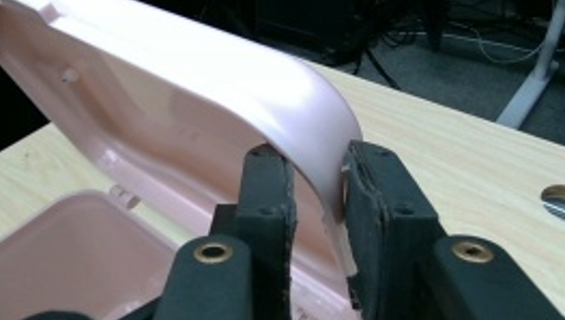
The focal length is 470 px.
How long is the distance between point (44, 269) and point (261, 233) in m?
0.287

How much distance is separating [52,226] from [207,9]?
1477mm

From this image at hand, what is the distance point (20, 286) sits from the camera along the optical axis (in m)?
0.300

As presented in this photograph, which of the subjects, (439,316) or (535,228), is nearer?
(439,316)

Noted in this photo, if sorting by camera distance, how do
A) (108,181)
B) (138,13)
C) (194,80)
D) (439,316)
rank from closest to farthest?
(439,316) < (194,80) < (138,13) < (108,181)

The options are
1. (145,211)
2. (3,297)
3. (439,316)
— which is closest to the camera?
(439,316)

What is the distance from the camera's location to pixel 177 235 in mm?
434

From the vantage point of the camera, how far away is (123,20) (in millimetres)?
135

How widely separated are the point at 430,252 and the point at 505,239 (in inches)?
15.36

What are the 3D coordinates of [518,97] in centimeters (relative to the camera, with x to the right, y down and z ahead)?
(80.1, -21.2, 158.4)

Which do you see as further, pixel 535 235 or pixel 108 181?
pixel 108 181

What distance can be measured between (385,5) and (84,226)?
185.8cm

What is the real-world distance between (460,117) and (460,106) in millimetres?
1159

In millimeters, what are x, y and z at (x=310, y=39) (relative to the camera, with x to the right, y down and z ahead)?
(106, -461, 1783)

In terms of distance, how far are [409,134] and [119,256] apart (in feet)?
1.112

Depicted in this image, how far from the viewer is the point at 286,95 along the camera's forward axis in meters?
0.105

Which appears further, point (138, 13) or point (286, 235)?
point (138, 13)

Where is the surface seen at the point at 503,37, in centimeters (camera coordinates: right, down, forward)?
(92.4, -51.2, 194.5)

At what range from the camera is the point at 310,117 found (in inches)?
4.11

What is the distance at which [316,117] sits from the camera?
10.5 centimetres

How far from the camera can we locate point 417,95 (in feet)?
5.548

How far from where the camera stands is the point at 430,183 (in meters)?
0.472

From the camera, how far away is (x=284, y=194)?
0.273ft
